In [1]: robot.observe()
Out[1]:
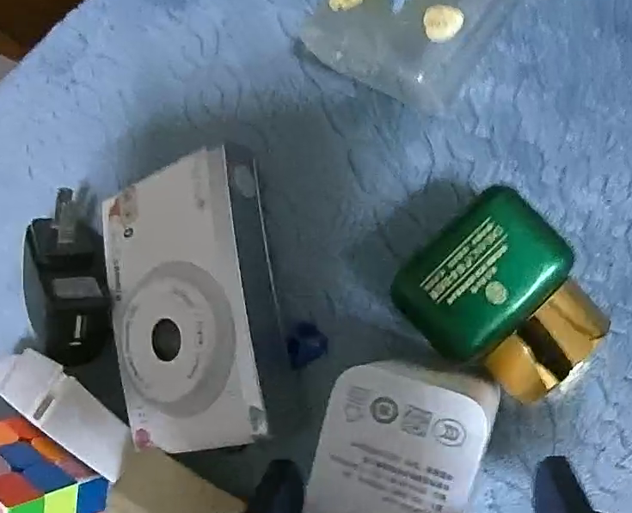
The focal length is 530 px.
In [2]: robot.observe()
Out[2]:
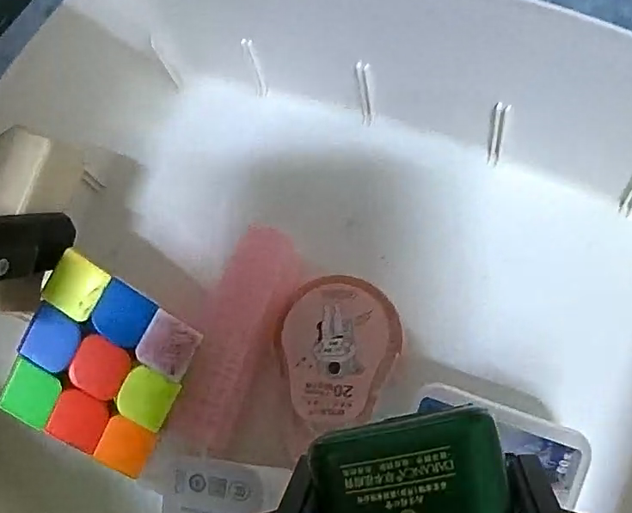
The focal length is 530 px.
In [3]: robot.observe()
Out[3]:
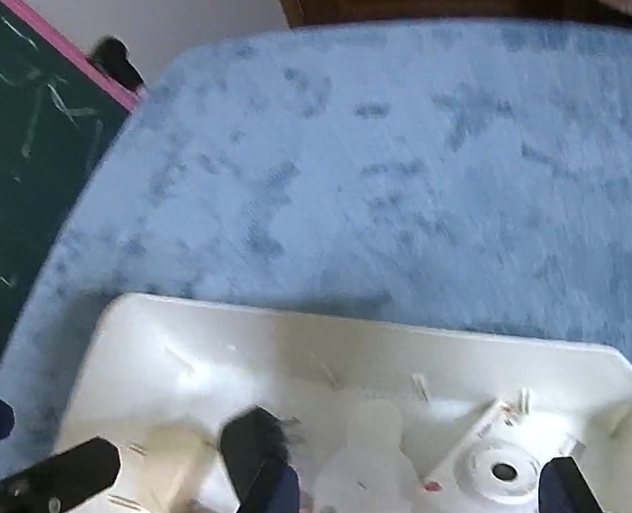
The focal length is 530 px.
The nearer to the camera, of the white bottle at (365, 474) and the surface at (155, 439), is the white bottle at (365, 474).
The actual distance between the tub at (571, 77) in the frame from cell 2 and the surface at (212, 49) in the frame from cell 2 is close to 16.2 centimetres.
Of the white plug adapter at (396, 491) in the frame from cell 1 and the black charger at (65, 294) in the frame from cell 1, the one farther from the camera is the black charger.
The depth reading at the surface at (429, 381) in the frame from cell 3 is 27.0 centimetres.
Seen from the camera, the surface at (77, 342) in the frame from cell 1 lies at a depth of 15.8 centimetres.
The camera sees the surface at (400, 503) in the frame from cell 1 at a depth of 8.8 centimetres.
